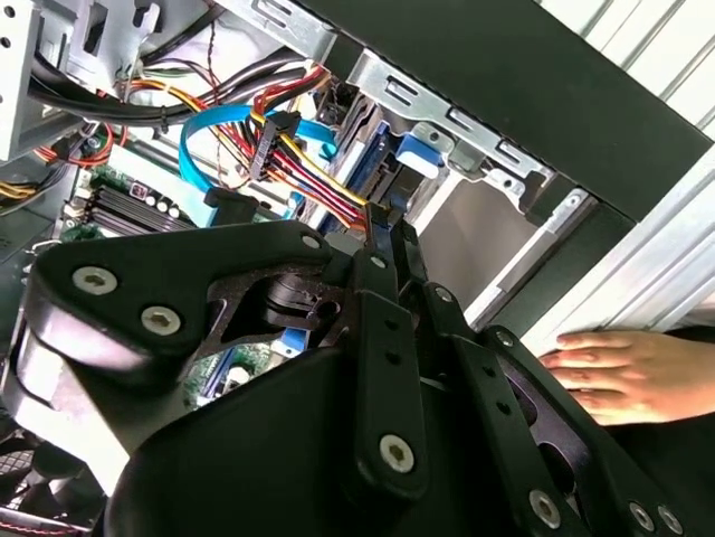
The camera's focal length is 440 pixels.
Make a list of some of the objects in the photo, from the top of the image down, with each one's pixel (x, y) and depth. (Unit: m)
- black cable: [161, 52], 0.288 m
- black cable: [48, 85], 0.204 m
- blue flat cable: [221, 114], 0.183 m
- black cable connector: [279, 123], 0.145 m
- black cable connector: [67, 145], 0.275 m
- black cable: [283, 148], 0.149 m
- multicolored power cable: [47, 154], 0.275 m
- multicolored power cable: [289, 165], 0.153 m
- black cable: [54, 178], 0.313 m
- black cable connector: [232, 208], 0.134 m

